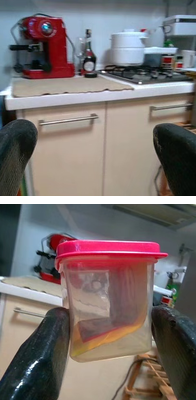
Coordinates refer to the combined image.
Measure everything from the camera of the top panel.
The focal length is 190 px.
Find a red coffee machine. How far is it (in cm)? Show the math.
Position in the image: (42, 46)
Opposite edges: (10, 48), (66, 46)
Span in pixels = √((66 - 10)² + (48 - 46)²) = 56 px
True span ≈ 28.7 cm
Depth = focal length × true span / span in pixels = 190 × 28.7 / 56 = 97.4 cm
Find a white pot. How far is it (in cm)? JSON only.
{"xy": [128, 46], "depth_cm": 99.8}
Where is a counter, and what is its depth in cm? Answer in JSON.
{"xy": [67, 98], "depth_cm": 63.4}
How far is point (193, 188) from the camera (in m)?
0.069
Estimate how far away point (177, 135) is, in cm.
8.3
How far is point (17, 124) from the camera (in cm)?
8.9
